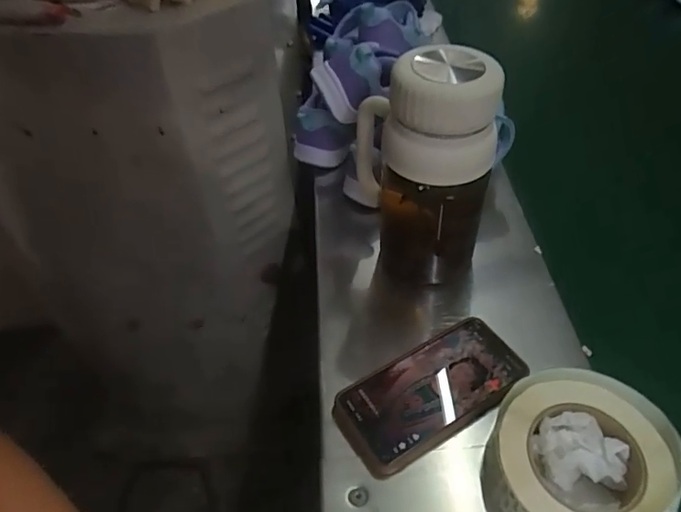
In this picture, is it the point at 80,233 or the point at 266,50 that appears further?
the point at 80,233

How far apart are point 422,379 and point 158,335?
0.59 m

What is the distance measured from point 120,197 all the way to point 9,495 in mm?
445

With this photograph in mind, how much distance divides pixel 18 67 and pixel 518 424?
58.7 centimetres

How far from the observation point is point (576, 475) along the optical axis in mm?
356

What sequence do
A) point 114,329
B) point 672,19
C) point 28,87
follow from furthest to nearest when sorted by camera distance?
point 672,19, point 114,329, point 28,87

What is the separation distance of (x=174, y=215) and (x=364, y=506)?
477mm

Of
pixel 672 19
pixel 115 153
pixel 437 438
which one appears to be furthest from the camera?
pixel 672 19

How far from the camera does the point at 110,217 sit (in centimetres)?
70.5

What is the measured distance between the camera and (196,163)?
64.4 cm

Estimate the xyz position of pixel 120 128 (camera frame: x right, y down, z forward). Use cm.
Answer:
(-24.5, -14.4, 60.0)

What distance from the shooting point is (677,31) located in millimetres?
1026

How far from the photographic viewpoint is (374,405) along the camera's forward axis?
41.0 centimetres

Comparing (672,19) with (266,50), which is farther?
(672,19)

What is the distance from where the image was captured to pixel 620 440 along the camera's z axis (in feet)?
1.17

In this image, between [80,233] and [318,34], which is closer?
[80,233]

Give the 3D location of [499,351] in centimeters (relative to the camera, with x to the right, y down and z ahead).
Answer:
(14.3, 8.5, 44.3)

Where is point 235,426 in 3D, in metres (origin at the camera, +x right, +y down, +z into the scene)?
(-0.221, 0.365, 1.107)

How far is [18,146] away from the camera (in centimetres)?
62.5

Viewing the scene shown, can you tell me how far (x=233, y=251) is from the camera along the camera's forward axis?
0.77m

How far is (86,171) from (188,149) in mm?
136

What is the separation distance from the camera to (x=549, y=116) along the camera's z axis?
0.94 metres

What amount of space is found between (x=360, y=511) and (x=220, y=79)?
0.49 metres
